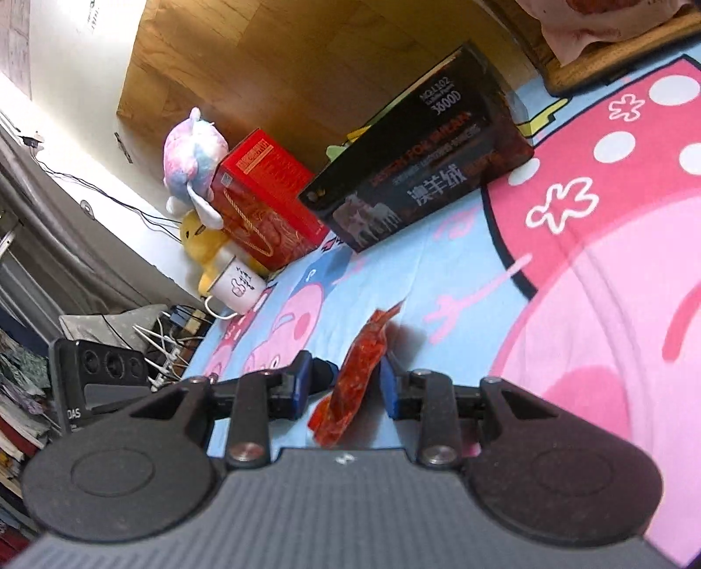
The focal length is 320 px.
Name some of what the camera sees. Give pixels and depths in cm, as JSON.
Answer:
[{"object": "white mug", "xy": [238, 287], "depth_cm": 57.3}, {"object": "red gift box", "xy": [267, 201], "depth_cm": 45.9}]

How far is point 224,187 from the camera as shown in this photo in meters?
0.476

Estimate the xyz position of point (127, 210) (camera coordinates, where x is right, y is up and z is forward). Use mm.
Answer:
(-643, 209, 807)

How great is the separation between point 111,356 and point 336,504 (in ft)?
0.749

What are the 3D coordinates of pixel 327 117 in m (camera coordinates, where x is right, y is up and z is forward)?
(-0.022, 0.245, 0.449)

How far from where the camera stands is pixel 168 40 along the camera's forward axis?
0.398 meters

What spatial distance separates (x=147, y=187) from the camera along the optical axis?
78.9 cm

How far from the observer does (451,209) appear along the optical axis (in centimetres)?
22.9

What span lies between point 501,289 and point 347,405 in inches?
3.52

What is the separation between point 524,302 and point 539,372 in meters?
0.035

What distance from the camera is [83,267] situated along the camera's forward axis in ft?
3.595

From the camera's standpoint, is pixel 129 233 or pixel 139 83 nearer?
pixel 139 83

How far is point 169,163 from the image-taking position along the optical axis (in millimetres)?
474

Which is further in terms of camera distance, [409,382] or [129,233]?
[129,233]

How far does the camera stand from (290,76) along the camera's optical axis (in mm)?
405

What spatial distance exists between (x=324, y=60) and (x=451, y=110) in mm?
278

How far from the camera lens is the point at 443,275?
0.618 feet
